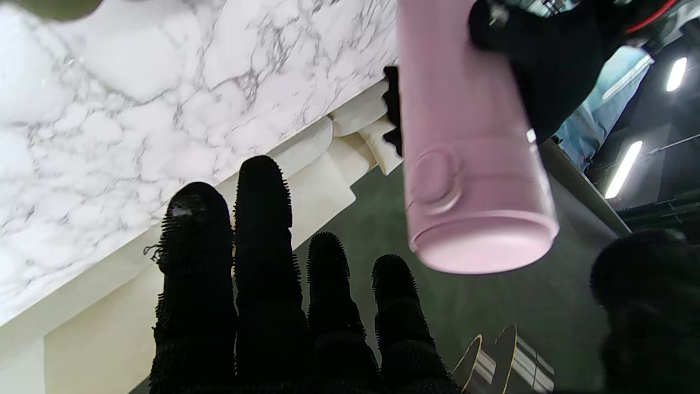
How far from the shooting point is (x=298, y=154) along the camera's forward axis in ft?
2.355

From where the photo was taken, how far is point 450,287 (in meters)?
0.763

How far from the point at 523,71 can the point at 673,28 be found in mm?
112

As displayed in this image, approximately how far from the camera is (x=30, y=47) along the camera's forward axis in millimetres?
141

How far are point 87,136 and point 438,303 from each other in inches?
28.79

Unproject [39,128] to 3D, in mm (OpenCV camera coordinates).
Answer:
(-185, -44, 179)

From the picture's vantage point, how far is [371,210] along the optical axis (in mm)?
788

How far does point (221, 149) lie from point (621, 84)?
2.973 metres

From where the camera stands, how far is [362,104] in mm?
823

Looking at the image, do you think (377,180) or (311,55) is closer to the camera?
(311,55)

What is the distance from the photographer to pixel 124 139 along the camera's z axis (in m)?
0.242

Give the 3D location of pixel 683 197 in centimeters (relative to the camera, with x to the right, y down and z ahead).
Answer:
(292.2, -2.7, 249.6)

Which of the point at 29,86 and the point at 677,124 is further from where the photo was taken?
the point at 677,124

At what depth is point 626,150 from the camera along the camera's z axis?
9.646 feet

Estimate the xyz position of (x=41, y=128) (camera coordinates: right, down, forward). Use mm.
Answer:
(-184, -45, 180)

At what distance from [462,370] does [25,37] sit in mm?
818

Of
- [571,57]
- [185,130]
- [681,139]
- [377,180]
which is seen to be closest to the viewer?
[571,57]

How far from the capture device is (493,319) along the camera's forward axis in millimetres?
761

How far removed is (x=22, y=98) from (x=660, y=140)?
4409 mm

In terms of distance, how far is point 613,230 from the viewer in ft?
3.810

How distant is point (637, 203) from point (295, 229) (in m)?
3.601

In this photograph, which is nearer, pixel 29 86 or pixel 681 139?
pixel 29 86

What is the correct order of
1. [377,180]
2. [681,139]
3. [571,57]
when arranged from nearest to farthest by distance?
[571,57] < [377,180] < [681,139]
